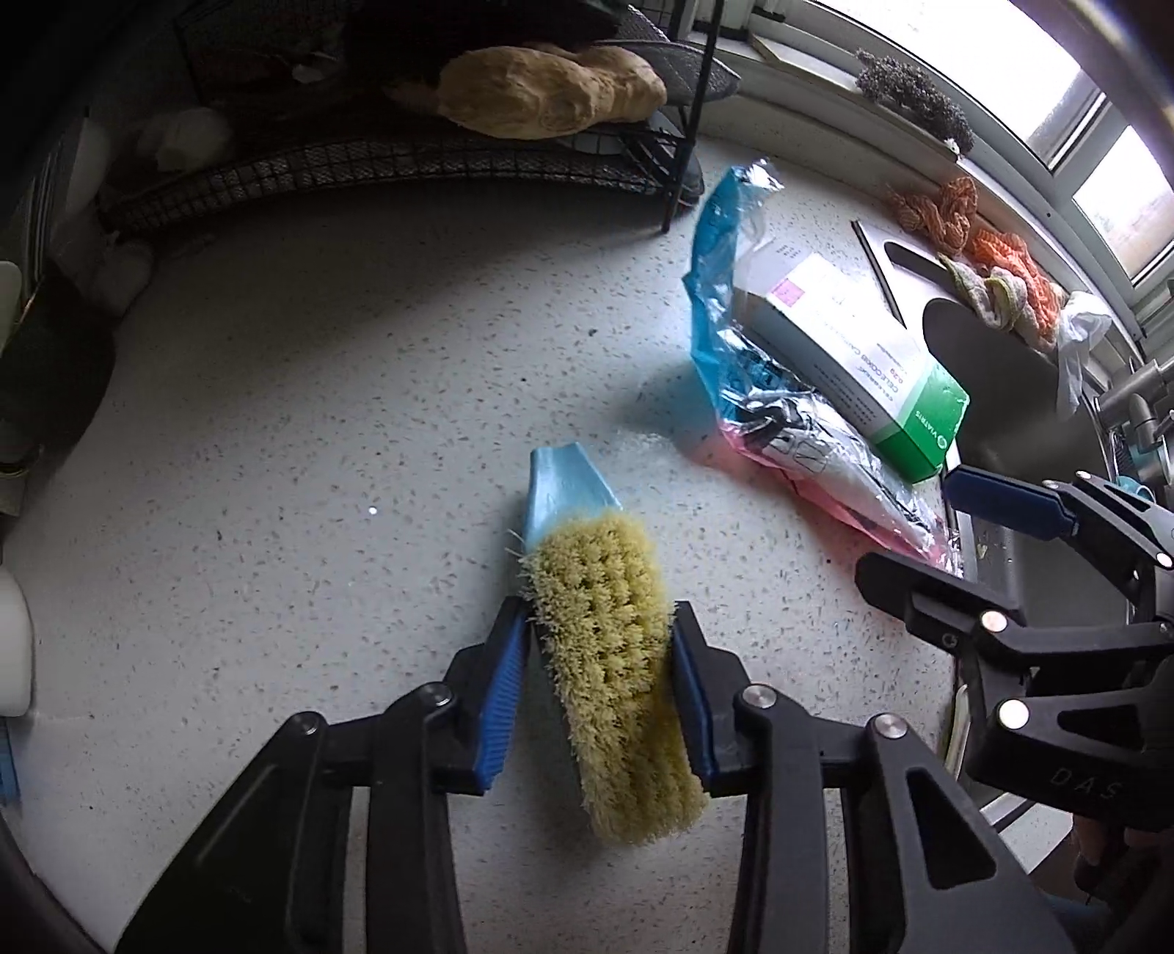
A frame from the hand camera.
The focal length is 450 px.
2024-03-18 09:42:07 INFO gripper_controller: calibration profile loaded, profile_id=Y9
For this photo, is the scrub brush @ x=610, y=661 or the wrapper @ x=778, y=434 closer to the camera?
The scrub brush.
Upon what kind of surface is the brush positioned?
A pale, speckled countertop
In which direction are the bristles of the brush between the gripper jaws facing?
Upward, towards the camera
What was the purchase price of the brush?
This cannot be determined from the photo
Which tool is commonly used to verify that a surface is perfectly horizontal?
A spirit level
How wide is the scrub brush @ x=610, y=661, for grasping purposes, in centimetres?
2.8 cm.
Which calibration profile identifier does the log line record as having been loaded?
The log line records the calibration profile identifier as Y9.
